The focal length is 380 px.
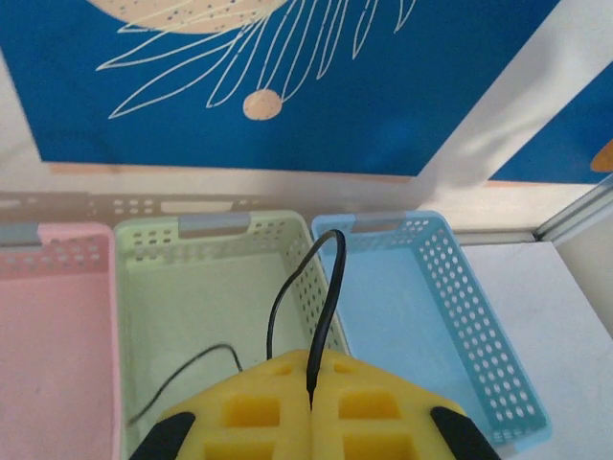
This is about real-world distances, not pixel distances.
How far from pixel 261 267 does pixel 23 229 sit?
0.830 feet

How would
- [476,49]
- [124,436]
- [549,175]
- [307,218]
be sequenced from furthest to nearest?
[549,175]
[307,218]
[476,49]
[124,436]

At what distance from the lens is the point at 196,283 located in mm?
450

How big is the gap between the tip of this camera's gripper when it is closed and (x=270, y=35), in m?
0.268

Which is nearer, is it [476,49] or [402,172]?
[476,49]

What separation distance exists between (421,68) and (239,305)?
0.321 meters

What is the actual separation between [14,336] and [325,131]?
367mm

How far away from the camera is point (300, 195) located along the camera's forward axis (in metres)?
0.473

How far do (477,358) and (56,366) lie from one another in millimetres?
477

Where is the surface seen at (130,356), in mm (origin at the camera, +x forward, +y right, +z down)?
(378, -178, 128)

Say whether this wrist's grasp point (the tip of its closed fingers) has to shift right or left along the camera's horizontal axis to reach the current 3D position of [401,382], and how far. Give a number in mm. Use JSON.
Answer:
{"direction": "right", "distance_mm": 17}

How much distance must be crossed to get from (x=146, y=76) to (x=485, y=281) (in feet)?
1.839

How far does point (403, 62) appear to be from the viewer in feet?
1.098

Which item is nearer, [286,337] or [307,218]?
[286,337]

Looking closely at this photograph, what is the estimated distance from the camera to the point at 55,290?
396mm

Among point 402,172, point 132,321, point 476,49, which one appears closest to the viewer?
point 476,49

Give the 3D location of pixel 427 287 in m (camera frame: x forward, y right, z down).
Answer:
(0.555, 0.178, 0.085)

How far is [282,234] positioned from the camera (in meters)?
0.471

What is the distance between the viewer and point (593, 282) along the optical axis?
67.6 cm

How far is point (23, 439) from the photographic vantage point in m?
0.325

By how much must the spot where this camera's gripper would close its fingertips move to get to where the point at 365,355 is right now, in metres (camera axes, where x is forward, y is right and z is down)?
(0.374, 0.071, 0.121)

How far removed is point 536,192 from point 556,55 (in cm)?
29.3

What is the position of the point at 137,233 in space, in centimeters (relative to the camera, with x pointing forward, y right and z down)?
(39.0, -17.6, 0.4)

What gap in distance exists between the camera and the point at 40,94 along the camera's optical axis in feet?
0.935

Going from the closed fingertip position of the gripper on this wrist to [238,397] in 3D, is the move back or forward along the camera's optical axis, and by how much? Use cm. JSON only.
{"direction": "back", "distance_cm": 2.3}

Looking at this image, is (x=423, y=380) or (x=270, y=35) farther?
(x=423, y=380)

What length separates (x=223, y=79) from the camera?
0.309m
